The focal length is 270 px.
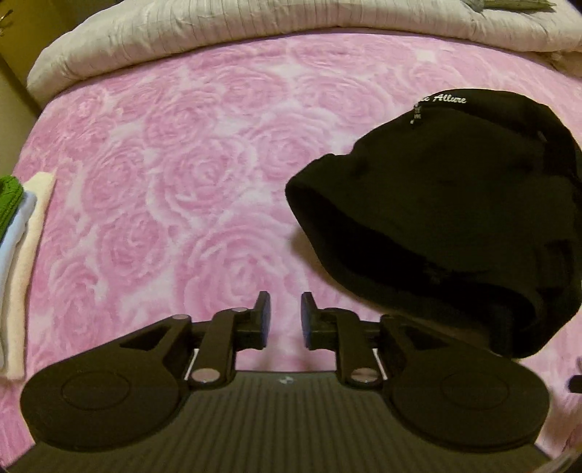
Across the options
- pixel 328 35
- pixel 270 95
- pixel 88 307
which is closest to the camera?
pixel 88 307

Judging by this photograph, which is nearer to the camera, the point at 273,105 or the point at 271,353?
the point at 271,353

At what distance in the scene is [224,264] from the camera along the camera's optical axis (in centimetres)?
22.9

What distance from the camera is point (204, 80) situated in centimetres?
36.0

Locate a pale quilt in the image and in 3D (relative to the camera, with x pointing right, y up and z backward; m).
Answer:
(254, 32), at (-0.060, 0.374, -0.403)

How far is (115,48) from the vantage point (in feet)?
1.250

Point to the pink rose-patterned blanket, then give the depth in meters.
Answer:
(181, 174), 0.280 meters

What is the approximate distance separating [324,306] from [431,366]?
0.149 metres

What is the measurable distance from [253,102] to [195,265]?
0.222 meters

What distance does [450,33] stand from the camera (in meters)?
0.389

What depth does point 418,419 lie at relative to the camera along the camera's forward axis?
4.2cm

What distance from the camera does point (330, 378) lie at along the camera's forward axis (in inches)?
2.43

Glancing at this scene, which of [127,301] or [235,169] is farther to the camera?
[235,169]

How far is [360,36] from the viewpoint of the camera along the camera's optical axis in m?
0.386

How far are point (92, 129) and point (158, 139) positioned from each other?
16.9 centimetres

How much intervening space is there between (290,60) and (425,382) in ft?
1.428

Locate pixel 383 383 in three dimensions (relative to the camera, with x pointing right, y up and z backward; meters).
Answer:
(0.025, -0.038, -0.059)

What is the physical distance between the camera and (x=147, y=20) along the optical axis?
0.355 metres

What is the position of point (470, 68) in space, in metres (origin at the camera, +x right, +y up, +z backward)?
(0.339, 0.304, -0.344)

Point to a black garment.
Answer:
[454,203]
